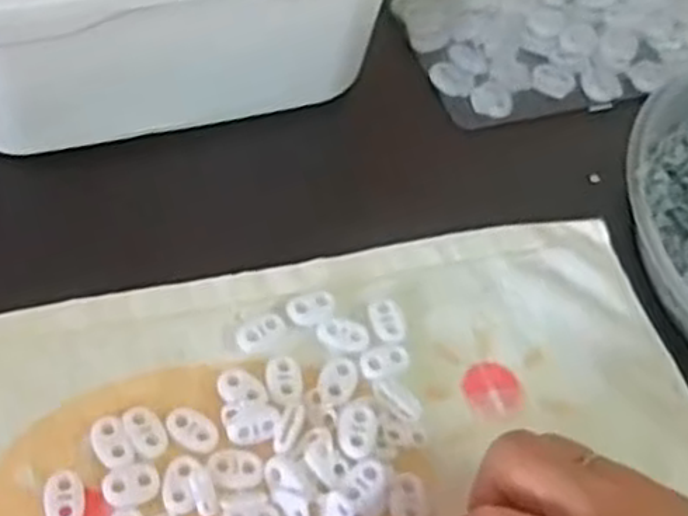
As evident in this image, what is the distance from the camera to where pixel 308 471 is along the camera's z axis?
371 millimetres

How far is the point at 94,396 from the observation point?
0.385 metres

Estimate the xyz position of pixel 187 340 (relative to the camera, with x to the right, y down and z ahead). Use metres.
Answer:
(-0.069, 0.036, 0.407)

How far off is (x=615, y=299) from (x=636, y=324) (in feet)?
0.045

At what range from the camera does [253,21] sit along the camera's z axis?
16.53 inches

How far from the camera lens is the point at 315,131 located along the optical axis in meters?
0.525

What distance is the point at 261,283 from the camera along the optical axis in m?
0.428

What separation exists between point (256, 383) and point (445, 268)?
0.109m

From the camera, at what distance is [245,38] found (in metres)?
0.426

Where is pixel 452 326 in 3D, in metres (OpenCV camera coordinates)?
(0.046, 0.029, 0.429)

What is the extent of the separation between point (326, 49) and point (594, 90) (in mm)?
157

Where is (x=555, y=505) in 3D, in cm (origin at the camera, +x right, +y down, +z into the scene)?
(6.7, 8.1, 33.4)

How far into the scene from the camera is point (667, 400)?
424mm

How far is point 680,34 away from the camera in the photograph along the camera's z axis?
0.550 meters

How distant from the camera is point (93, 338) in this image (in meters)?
0.395

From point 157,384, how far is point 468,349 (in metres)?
0.135
